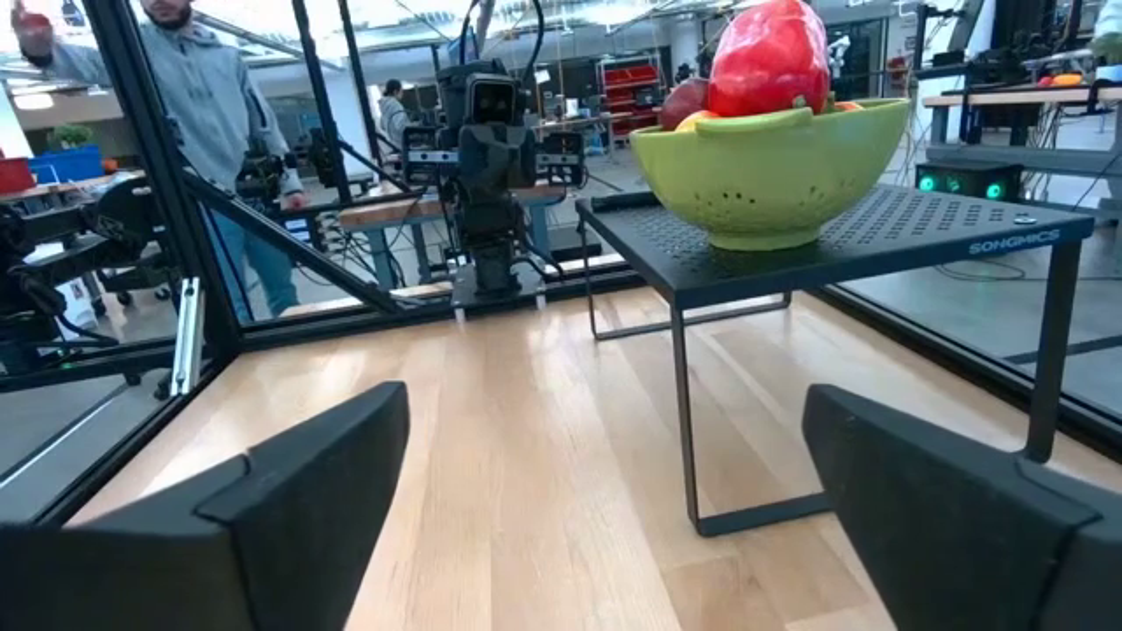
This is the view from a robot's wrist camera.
Which way does the lime-green strainer bowl at pixel (761, 176) travel if it's shoved outward, away from the photo's middle, right or left? right
Would taping a card over the left half of the image leave the lime-green strainer bowl at pixel (761, 176) mostly uncovered? yes
